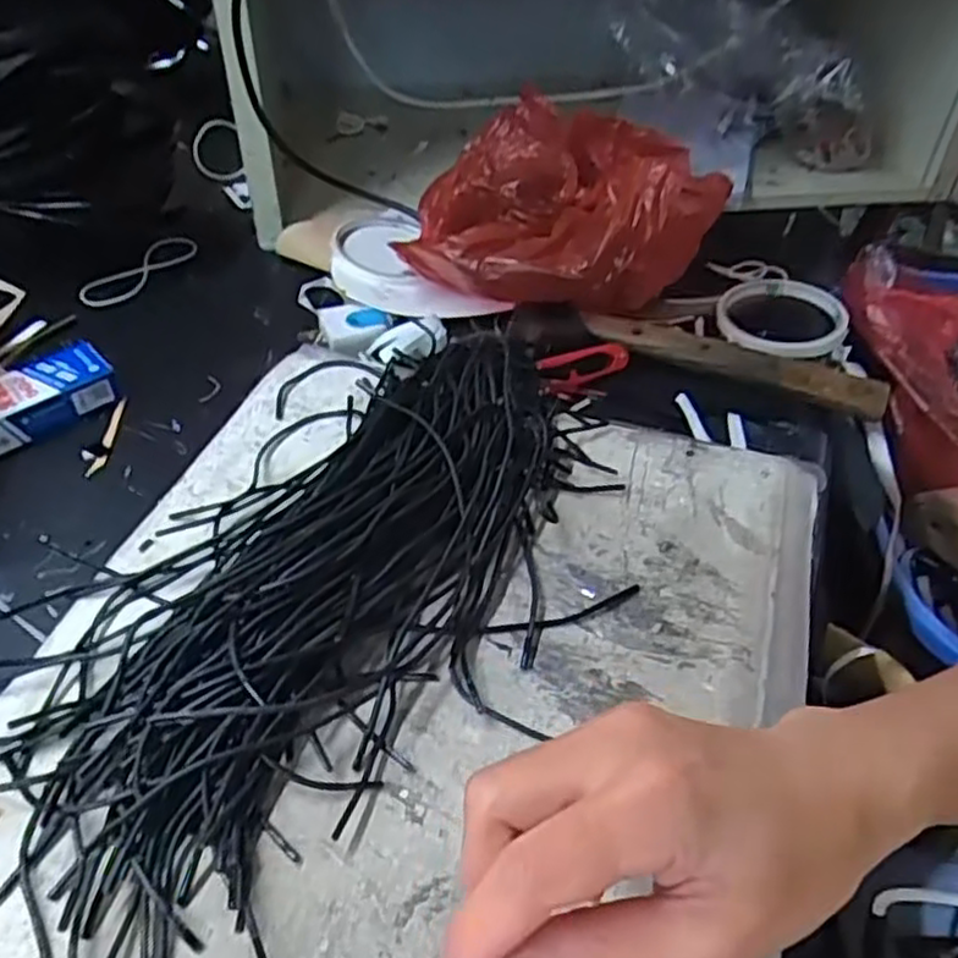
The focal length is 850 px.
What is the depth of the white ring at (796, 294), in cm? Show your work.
Endpoints: (715, 308), (848, 331)
Real size ≈ 9.4 cm
Size in the image = √((848 − 715)² + (331 − 308)²) = 135 px
Depth = focal length × real size / size in the image = 850 × 9.4 / 135 = 59.2 cm
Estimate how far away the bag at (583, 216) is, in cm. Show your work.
Endpoints: (457, 157), (677, 281)
Real size ≈ 17.5 cm
Size in the image = √((677 − 457)² + (281 − 157)²) = 253 px
Depth = focal length × real size / size in the image = 850 × 17.5 / 253 = 58.8 cm
